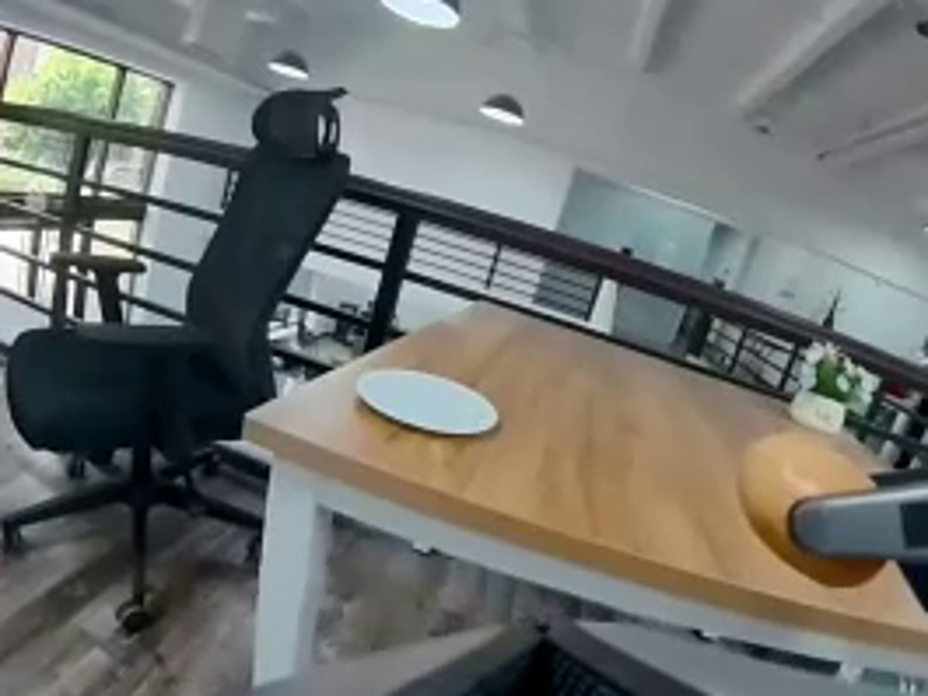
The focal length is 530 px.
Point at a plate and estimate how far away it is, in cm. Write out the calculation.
Position in the image: (425, 396)
Endpoints: (360, 390), (497, 418)
Apparent span = √((497 − 360)² + (418 − 390)²) = 140 px
Physical span ≈ 15.1 cm
Distance = focal length × physical span / apparent span = 530 × 15.1 / 140 = 57.2 cm
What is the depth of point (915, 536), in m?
0.186
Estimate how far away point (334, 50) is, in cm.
603.0
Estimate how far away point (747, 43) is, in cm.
462.1
